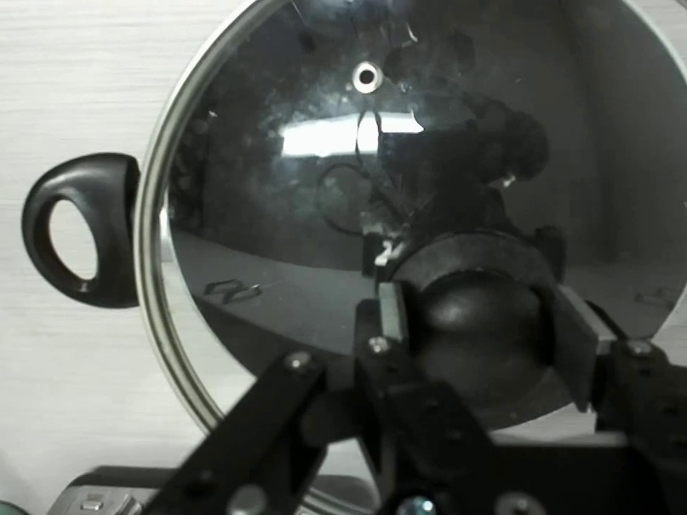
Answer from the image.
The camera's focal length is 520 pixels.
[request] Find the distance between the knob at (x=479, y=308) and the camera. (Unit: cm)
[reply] Roughly 15.1 cm.
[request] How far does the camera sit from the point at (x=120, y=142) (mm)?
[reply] Roughly 350 mm.
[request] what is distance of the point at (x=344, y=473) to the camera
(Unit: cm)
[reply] Roughly 44.9 cm.
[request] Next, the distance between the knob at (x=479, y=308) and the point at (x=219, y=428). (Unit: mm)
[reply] Roughly 83 mm.
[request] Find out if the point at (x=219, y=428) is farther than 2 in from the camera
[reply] Yes.
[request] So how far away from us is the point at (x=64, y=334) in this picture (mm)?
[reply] Roughly 430 mm.
